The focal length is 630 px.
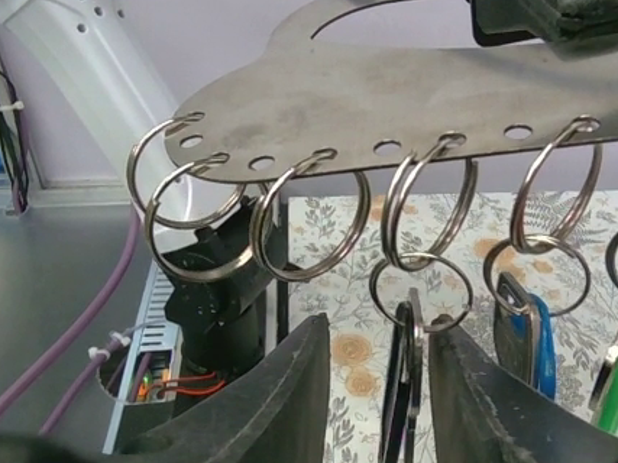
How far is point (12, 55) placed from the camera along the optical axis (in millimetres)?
711

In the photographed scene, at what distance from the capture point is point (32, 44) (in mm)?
416

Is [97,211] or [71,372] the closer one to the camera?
[71,372]

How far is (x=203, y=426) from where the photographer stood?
3.28 inches

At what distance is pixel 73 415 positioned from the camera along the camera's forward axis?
515mm

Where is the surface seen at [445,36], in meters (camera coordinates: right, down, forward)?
(0.157, -0.222, 0.709)

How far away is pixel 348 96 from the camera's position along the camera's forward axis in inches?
4.32

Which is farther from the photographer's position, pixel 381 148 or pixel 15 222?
pixel 15 222

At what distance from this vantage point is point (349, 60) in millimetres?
119

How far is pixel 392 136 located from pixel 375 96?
13 millimetres

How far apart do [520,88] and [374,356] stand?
0.476 m

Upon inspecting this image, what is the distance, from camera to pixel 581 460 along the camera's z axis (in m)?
0.061

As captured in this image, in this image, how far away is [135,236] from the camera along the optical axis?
2.308 ft

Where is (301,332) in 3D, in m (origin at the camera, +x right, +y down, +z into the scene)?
(-0.001, 0.021, 0.131)

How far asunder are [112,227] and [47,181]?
129 mm

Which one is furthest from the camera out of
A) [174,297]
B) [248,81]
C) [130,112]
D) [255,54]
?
[255,54]

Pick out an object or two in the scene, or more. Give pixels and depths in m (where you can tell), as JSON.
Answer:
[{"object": "blue-headed key", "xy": [524, 340]}, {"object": "plate", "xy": [572, 84], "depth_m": 0.097}, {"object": "dark key", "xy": [397, 397]}, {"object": "small keyring", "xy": [420, 292]}]

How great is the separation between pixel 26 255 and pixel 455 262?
452mm
